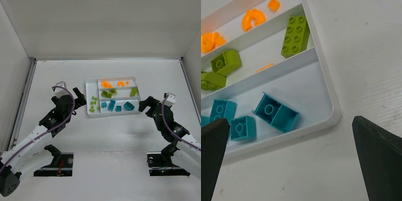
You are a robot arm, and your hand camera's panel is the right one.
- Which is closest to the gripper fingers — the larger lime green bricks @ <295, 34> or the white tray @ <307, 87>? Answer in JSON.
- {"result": "white tray"}
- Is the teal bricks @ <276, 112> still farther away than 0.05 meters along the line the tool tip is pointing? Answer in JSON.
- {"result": true}
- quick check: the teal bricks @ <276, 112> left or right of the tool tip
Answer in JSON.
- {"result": "left"}
